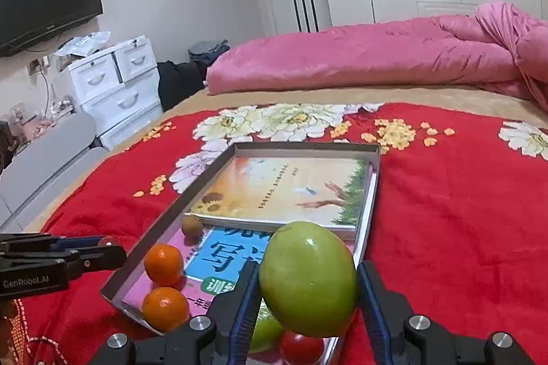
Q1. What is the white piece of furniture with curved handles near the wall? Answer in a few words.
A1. A chest of drawers

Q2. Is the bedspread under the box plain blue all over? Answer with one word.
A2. No

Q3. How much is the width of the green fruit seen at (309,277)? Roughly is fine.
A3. About 4 cm.

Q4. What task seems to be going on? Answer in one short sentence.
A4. A gripper is picking up or placing fruit at a shallow box on a bed.

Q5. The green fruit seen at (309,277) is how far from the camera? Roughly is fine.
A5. 9 cm or so.

